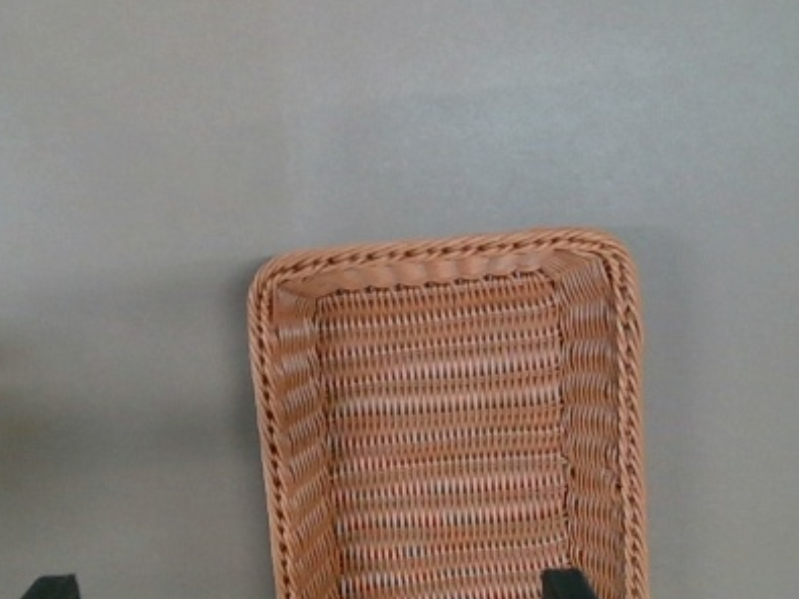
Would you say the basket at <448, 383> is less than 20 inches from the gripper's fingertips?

Yes.

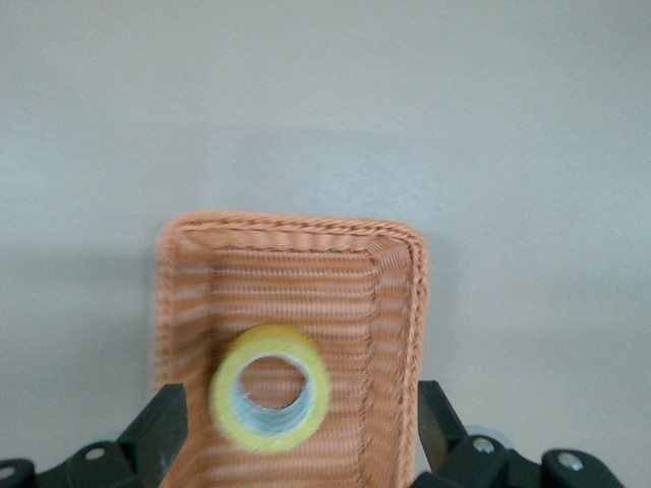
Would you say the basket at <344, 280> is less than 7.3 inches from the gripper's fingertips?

No.

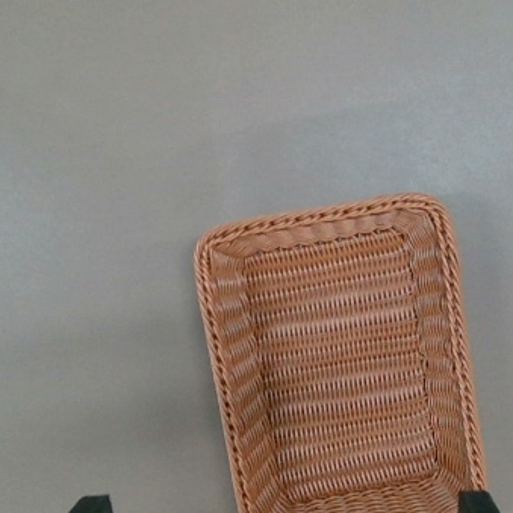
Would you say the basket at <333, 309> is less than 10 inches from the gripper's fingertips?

No.

